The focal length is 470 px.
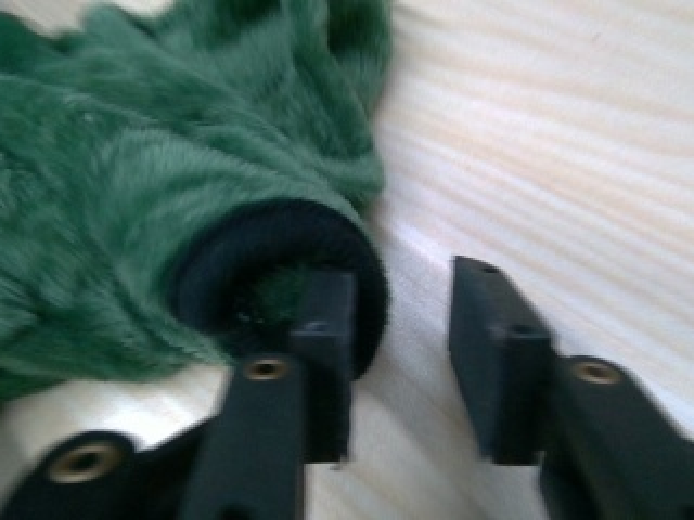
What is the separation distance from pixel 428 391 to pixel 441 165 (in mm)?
70

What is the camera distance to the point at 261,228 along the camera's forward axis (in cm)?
8.9

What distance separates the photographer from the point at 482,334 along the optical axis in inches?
3.12

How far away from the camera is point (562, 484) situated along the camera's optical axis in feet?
0.22

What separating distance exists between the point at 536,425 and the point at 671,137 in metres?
0.11

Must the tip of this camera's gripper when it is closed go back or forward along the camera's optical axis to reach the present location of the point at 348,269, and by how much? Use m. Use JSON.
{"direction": "back", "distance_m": 0.020}

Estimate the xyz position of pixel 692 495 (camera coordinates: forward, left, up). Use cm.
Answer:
(4.8, -3.6, -2.4)

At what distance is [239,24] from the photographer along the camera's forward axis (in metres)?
0.16

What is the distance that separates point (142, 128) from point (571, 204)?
11.5cm

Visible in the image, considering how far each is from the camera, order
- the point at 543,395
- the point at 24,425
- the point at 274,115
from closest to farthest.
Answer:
the point at 543,395
the point at 24,425
the point at 274,115

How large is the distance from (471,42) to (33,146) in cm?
14.3

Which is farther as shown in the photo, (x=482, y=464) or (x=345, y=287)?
(x=482, y=464)

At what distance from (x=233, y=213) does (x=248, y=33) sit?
10.0 cm

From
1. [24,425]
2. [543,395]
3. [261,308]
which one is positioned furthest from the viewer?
[24,425]

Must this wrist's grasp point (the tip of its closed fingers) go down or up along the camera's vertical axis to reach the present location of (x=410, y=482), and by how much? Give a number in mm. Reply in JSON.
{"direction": "down", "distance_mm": 43}

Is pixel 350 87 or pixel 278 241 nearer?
pixel 278 241

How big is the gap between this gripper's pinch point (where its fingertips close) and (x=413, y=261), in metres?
0.02

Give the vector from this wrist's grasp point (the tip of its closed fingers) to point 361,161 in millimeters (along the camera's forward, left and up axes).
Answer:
(26, 7, 37)

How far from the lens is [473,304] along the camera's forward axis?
84 millimetres

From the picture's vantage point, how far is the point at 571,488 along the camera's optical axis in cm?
6.5

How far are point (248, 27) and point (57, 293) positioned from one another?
0.367ft

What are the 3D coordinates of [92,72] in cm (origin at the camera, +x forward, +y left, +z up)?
(14.6, 7.9, 5.8)

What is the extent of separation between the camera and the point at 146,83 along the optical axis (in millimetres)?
140

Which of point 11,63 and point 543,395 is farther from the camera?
point 11,63

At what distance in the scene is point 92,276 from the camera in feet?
0.33

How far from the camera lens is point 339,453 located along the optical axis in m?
0.08

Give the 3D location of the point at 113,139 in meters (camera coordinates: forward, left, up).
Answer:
(0.102, 0.050, 0.026)
